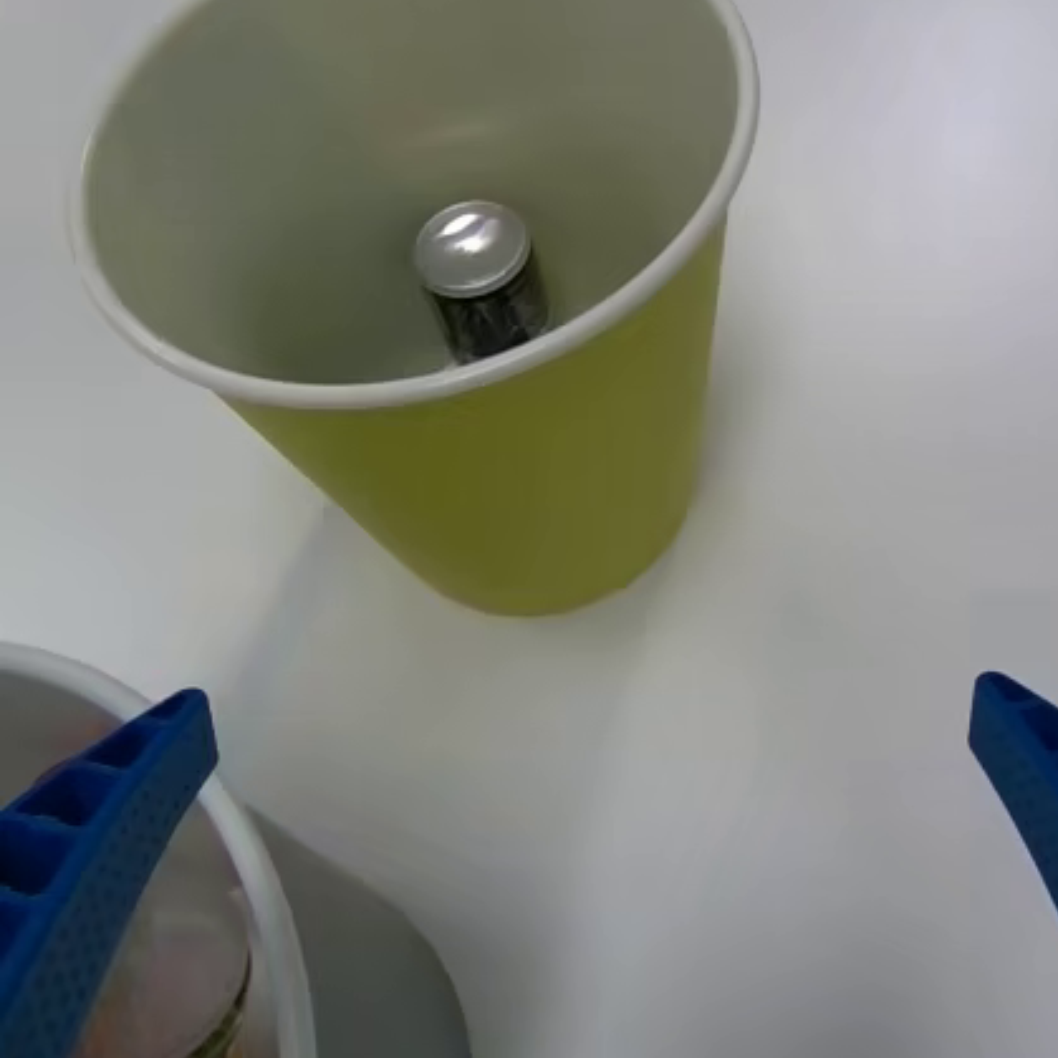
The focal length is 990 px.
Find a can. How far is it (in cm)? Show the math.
Position in the image: (486, 284)
Opposite edges: (429, 297), (533, 256)
Size in pixels = √((533 - 429)² + (297 - 256)²) = 112 px
True size ≈ 4.7 cm
Distance from the camera = focal length · true size / size in pixels = 990 · 4.7 / 112 = 41.5 cm
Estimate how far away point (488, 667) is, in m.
0.44
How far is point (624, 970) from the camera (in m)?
0.37
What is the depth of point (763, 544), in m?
0.45
